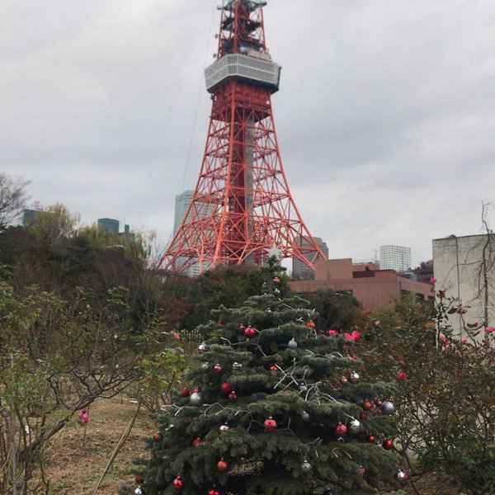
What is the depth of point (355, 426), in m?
3.32
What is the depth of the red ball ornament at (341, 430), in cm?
324.8
